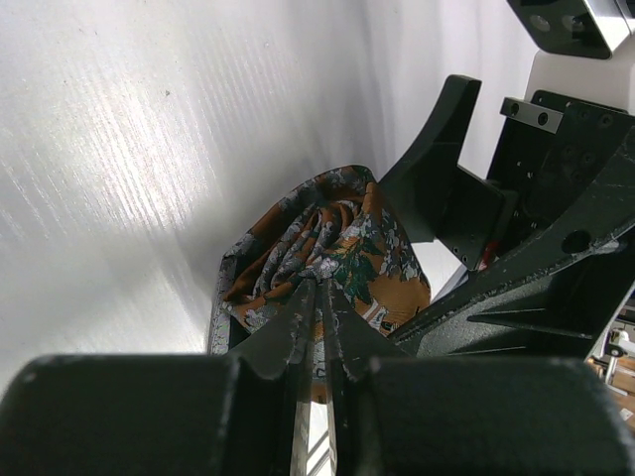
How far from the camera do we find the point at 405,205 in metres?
0.22

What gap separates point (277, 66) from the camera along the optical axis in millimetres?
181

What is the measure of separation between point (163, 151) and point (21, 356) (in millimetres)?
83

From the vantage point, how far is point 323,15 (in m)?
0.20

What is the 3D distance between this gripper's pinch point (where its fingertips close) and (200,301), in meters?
0.06

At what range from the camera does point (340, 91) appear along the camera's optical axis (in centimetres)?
21.6

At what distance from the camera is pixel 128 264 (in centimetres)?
14.3

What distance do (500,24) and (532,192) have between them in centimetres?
26.3

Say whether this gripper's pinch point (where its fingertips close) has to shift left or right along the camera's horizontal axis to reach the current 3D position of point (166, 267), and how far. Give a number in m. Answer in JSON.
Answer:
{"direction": "left", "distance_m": 0.059}

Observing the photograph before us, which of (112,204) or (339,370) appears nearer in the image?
(339,370)

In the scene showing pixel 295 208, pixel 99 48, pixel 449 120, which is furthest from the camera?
pixel 449 120

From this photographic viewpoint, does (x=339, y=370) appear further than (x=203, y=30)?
No

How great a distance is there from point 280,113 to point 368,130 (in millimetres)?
75

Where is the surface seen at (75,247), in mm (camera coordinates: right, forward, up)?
(-81, 129, -3)

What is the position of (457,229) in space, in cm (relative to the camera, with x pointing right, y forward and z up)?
(8.3, 23.2, 0.5)

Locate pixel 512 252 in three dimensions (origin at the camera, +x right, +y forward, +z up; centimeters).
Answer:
(7.3, 14.5, -0.5)

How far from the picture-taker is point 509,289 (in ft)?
0.47

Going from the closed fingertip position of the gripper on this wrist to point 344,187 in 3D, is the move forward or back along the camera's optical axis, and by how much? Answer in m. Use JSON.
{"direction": "forward", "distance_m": 0.032}

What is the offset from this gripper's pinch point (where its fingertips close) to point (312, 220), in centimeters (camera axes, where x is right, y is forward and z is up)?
(-0.1, 1.7, 2.5)

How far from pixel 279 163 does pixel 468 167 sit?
9.76 inches

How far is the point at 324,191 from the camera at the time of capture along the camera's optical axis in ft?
0.60

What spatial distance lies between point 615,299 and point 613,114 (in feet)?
0.24

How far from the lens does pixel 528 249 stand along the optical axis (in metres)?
0.14

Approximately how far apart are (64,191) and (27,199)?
1.0cm

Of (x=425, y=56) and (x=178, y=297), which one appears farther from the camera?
(x=425, y=56)

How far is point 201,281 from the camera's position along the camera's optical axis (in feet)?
0.56

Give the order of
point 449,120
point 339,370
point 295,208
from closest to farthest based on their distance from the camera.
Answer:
point 339,370, point 295,208, point 449,120
